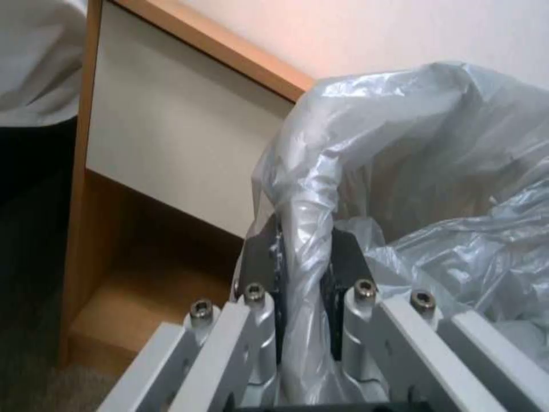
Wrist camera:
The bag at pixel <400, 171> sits 16.7 centimetres from the camera.
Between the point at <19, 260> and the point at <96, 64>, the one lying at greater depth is the point at <19, 260>.
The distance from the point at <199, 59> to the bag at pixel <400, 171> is 23.9 centimetres.
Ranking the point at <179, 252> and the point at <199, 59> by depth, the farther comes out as the point at <179, 252>.
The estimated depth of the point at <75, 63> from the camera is 38.9 centimetres.
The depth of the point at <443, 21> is 59.6 centimetres.
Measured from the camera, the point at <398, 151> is 15.2 centimetres away.
